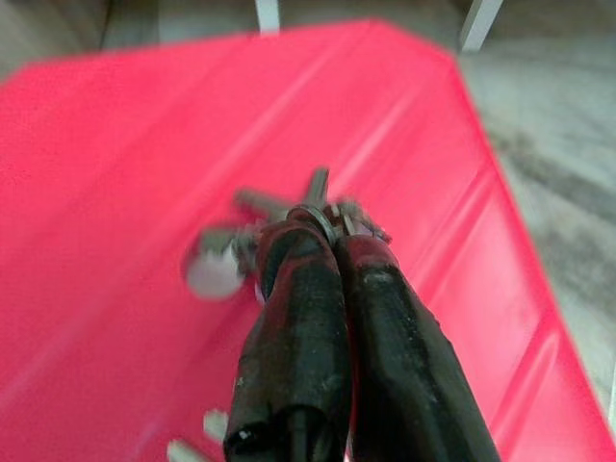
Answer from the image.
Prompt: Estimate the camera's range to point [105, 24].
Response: Along the camera's viewing axis, point [105, 24] is 33.6in out.

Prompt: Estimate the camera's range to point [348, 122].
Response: Along the camera's viewing axis, point [348, 122] is 7.4in out.

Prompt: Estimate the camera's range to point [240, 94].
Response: Along the camera's viewing axis, point [240, 94] is 7.6in out.

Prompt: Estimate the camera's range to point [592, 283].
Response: Along the camera's viewing axis, point [592, 283] is 22.4in out.

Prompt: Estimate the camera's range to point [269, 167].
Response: Along the camera's viewing axis, point [269, 167] is 6.8in out.

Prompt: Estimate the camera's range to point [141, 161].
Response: Along the camera's viewing axis, point [141, 161] is 6.9in out.

